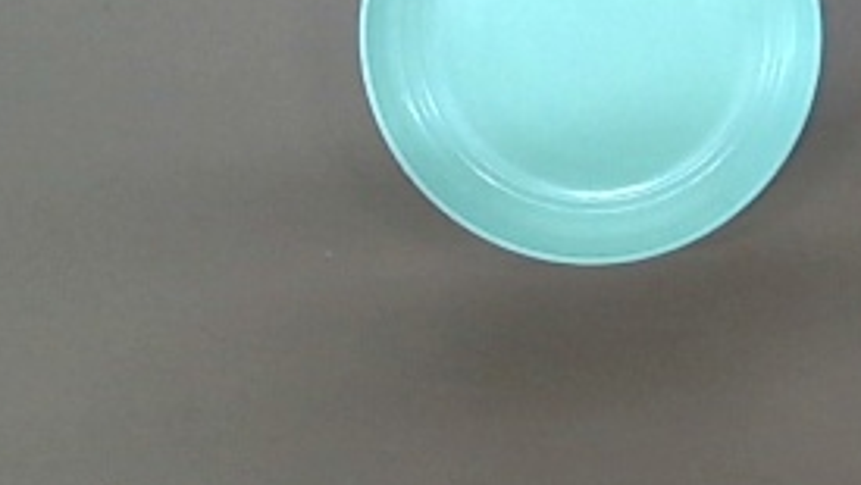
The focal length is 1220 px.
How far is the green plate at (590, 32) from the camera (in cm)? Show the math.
Actual size ≈ 19.6 cm
Edge pixels: (361, 35), (818, 35)
Size in the image = 818 - 361 = 457 px
Depth = focal length * actual size / size in the image = 1220 * 19.6 / 457 = 52.3 cm
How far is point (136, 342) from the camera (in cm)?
56.3
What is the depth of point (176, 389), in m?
0.57
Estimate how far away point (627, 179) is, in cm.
54.3
